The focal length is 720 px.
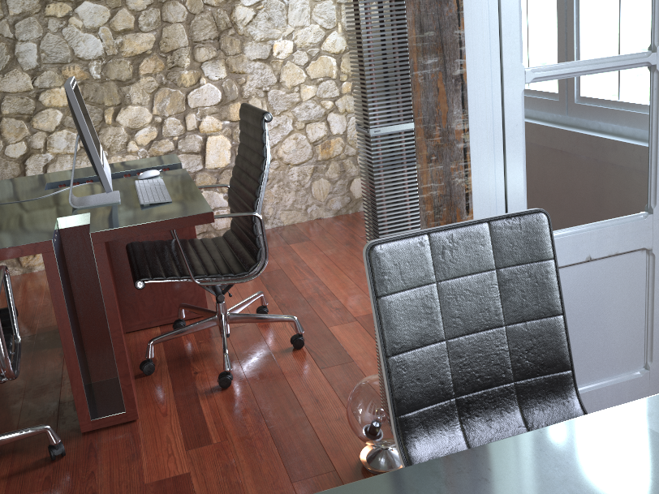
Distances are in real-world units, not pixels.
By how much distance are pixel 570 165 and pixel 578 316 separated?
1.48 ft

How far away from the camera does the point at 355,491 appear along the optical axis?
3.71ft

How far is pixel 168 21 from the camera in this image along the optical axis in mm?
4282

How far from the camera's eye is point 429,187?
1793mm

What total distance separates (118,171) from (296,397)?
4.77 feet

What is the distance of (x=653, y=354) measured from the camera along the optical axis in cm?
218

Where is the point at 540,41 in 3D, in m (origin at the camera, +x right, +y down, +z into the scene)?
(0.54, -0.52, 1.80)

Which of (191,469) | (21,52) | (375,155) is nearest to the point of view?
(375,155)

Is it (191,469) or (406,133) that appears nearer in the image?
(406,133)

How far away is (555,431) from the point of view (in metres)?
1.23

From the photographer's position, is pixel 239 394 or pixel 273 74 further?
pixel 273 74

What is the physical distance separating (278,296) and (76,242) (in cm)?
122

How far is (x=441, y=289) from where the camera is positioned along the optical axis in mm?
1502

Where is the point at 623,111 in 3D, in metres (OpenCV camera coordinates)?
(0.80, -0.37, 1.93)

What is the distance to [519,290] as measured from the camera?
1.55m

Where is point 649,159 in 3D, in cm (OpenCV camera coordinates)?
(89, -24, 200)

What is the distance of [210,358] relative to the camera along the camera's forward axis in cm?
308

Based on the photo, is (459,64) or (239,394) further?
(239,394)

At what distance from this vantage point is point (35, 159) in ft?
14.0

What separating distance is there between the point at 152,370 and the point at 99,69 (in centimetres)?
211

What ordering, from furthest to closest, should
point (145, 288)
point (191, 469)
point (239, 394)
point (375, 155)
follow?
point (145, 288), point (239, 394), point (191, 469), point (375, 155)

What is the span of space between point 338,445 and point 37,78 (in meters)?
2.96

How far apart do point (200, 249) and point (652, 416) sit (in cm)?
216
